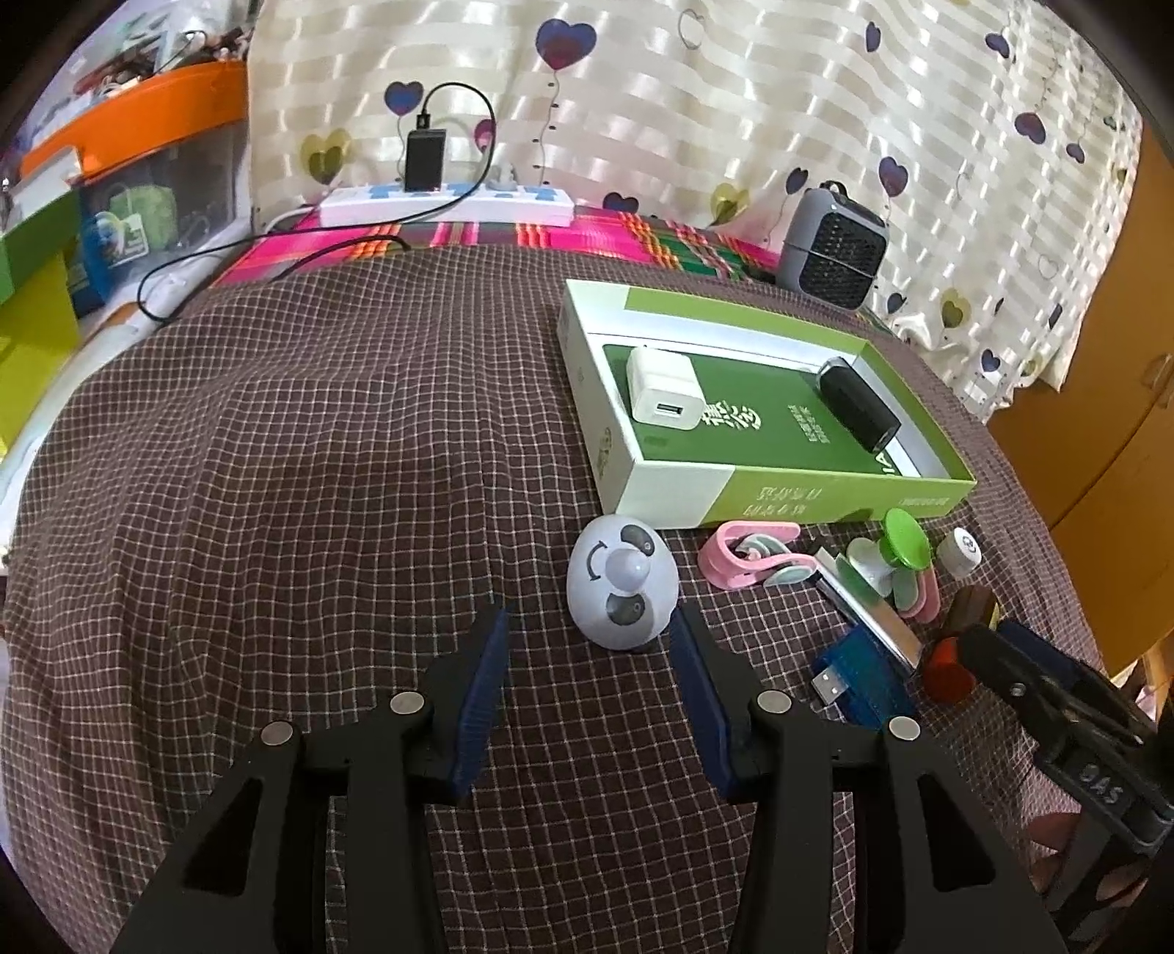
On a mirror-reversed display of this view, which side of the white power strip at (360, 203) would the white plug charger at (662, 379) show up on, right or left? left
Which border of the frame, right or left, lies nearest the small white cap at (960, 555)? right
If two balls were rolled at equal speed straight from the camera, one to the white plug charger at (662, 379) and one to the white power strip at (360, 203), which object would be hit first, the white plug charger at (662, 379) or the white power strip at (360, 203)? the white plug charger
Using a camera frame where z increases straight out from the lens, is the z value of the white power strip at (360, 203) larger than that of the small white cap at (960, 555)? yes
If the image is revealed gradually from the bottom up, which of the white power strip at (360, 203) or the small white cap at (960, 555) appears last? the white power strip
Of the right or left border of the picture, which does the white power strip at (360, 203) sit nearer to? left
